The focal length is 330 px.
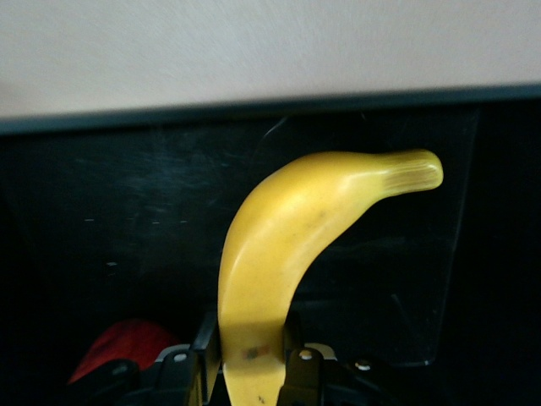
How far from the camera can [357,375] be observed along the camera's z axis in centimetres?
10.4

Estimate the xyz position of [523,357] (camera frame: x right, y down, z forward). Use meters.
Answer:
(0.141, 0.085, 0.183)

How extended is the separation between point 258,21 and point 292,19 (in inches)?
0.71

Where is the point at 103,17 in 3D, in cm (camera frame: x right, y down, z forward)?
(-9.1, -10.1, 17.4)

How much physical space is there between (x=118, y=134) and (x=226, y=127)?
0.066m

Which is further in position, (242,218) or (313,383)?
(242,218)

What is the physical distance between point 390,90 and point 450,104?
38mm

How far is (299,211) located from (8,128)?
0.193 metres

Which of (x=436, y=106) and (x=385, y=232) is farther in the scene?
(x=385, y=232)

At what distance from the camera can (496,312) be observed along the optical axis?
0.199 metres

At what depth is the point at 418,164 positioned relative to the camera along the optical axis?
14.3cm

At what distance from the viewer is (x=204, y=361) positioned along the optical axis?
12.4 centimetres

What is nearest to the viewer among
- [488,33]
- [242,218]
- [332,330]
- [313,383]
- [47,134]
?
[313,383]

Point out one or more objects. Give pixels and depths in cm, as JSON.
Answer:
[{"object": "apple", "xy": [119, 350], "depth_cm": 21.5}, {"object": "yellow banana", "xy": [287, 229], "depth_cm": 12.9}, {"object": "box wall", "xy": [254, 111], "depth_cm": 19.2}]

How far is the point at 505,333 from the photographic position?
0.194 metres

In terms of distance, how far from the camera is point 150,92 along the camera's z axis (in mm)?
189

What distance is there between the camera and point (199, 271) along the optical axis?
9.40 inches

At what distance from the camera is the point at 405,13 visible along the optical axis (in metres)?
0.171
